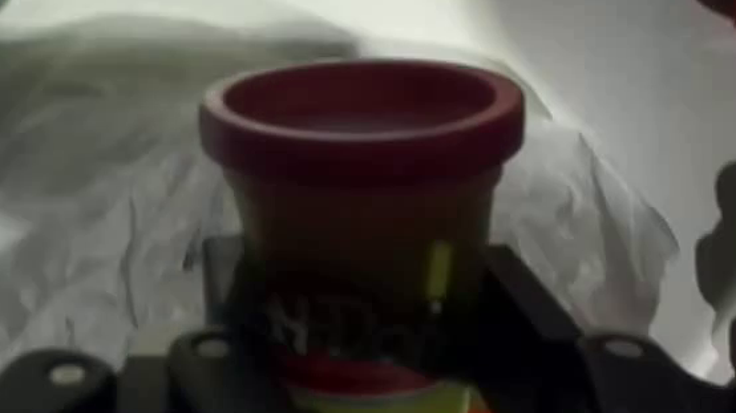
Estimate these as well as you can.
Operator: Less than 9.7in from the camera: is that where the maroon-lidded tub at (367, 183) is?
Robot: Yes.
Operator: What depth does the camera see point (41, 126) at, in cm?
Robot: 33.1cm.
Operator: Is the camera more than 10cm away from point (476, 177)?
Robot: Yes.
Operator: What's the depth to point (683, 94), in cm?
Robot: 39.7cm.
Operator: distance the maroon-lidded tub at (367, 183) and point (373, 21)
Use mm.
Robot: 234mm.
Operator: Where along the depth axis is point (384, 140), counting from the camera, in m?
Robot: 0.135m.
